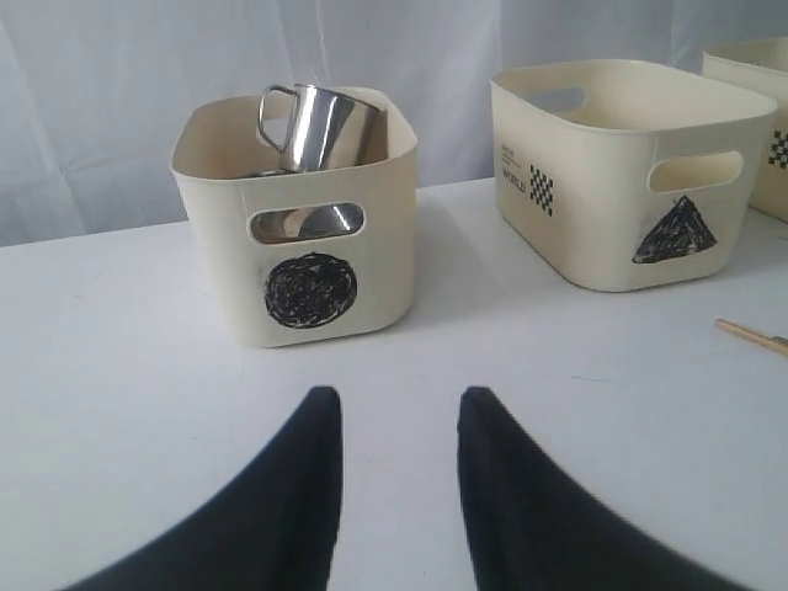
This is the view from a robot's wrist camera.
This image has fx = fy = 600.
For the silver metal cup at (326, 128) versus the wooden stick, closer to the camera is the wooden stick.
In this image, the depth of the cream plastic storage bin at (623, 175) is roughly 17.6 in.
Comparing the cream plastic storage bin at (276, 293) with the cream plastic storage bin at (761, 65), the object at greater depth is the cream plastic storage bin at (761, 65).
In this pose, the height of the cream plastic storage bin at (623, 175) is 5.7 in.
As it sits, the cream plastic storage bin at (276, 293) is 5.7 in tall.
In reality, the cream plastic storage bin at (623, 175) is 9.1 in wide.
